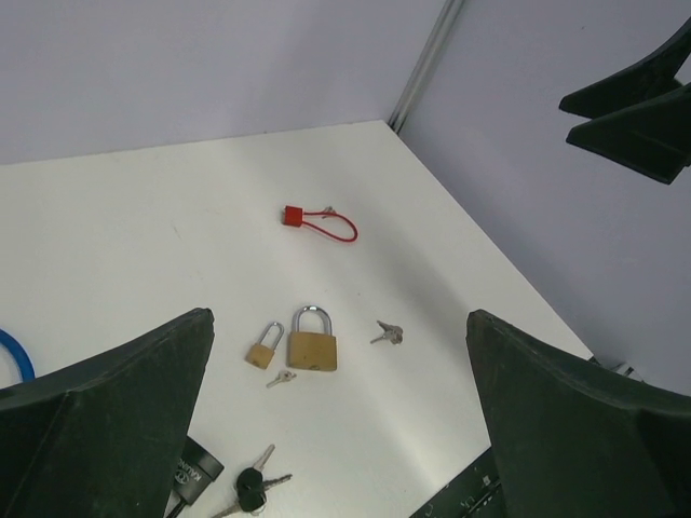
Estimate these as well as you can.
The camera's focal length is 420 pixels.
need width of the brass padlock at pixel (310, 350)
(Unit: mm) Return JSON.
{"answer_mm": 65}

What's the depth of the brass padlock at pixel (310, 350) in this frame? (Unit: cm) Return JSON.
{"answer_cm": 57.8}

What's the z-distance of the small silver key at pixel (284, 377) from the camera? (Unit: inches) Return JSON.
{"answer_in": 22.0}

